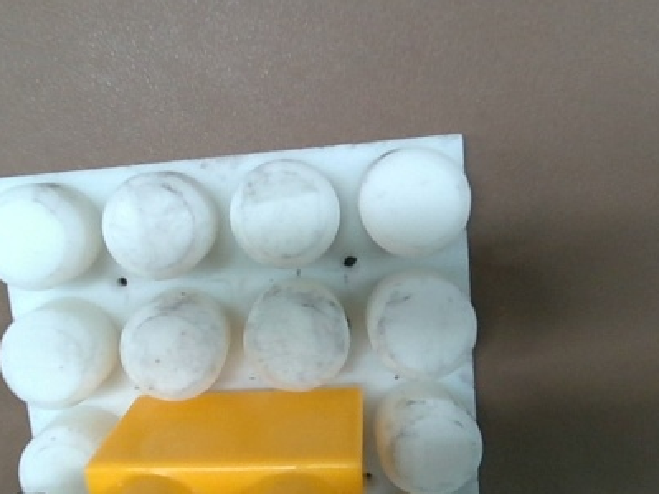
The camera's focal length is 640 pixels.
Straight-line distance, the point at 643,240 to the point at 104,433? In cm, please. Answer: I get 15.7 cm.
I'd like the distance from the camera to the point at 384,433. In cm, please. Answer: Roughly 16.9 cm from the viewpoint.
How far from the camera would you say the point at 194,374 is? In cm, please. Answer: Somewhere near 16.1 cm.
What distance separates the point at 405,389 from the camera? In cm, please. Answer: Close to 17.5 cm.
